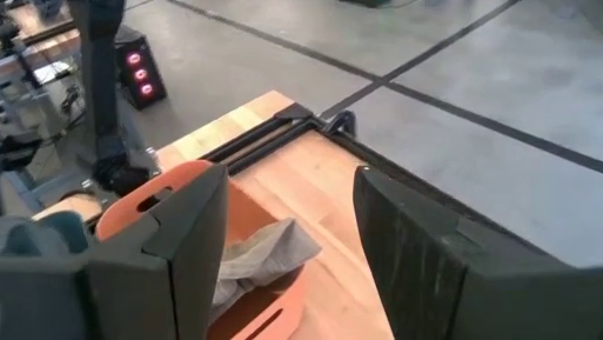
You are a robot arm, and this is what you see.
Query: Quick one: fingertip distance to the orange bin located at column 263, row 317, in inches?
Result: 13.0 inches
